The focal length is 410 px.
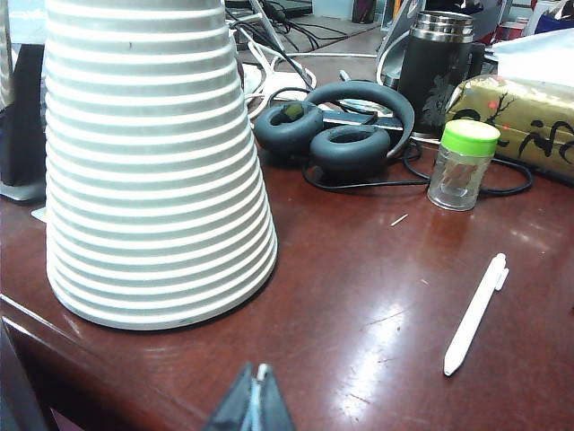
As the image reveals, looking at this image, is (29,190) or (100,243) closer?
(100,243)

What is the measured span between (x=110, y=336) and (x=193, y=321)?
0.050 metres

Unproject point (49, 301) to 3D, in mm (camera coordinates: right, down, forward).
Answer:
(-163, 56, 273)

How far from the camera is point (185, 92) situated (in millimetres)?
219

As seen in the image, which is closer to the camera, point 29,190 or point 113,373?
point 113,373

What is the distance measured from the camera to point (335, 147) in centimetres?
41.0

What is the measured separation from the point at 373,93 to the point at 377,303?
1.209ft

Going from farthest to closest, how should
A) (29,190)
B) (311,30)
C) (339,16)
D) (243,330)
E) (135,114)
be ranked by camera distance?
(339,16) → (311,30) → (29,190) → (243,330) → (135,114)

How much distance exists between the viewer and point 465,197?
406 mm

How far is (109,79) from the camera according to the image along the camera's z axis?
0.205 meters

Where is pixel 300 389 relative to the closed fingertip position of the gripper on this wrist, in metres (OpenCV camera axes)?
(0.013, 0.060, 0.136)

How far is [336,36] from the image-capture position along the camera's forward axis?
1268 millimetres

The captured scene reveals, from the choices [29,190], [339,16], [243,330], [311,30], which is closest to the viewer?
[243,330]

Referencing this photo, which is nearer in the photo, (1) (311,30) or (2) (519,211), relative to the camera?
(2) (519,211)

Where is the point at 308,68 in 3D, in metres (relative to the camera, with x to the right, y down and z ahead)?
(0.031, -0.321, 0.886)

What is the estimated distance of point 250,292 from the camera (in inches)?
11.12

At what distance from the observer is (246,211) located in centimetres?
26.9

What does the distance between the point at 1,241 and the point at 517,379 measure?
1.249ft

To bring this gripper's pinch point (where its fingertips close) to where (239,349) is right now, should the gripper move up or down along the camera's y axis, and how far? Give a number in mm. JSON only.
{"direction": "down", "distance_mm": 44}

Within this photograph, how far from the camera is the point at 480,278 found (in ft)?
1.060

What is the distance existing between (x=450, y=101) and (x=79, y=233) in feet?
1.555

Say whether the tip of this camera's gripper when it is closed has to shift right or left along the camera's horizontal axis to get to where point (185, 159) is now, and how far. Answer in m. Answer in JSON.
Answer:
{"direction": "left", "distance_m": 0.052}

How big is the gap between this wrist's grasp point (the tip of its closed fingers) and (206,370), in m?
0.157

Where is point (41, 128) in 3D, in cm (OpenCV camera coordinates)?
(-21.0, -7.3, 33.9)

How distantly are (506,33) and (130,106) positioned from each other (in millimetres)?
1357

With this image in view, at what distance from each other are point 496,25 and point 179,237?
114.5 cm

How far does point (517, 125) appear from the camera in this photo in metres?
0.489
